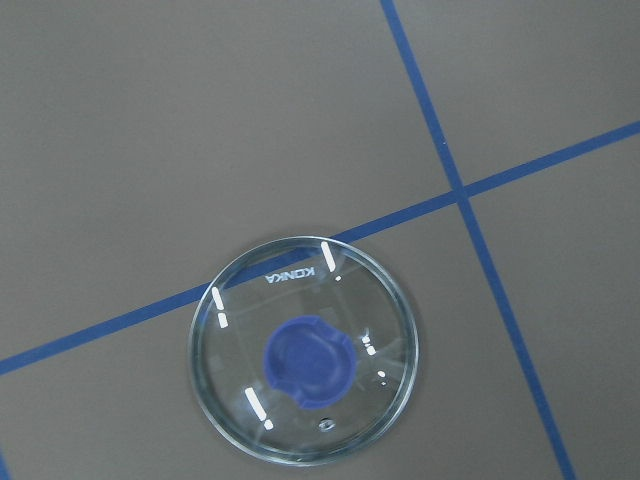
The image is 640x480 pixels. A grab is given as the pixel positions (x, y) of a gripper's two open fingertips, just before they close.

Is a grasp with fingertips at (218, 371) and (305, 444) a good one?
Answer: No

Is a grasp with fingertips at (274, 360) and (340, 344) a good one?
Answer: No

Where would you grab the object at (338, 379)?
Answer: [[251, 369], [362, 336]]

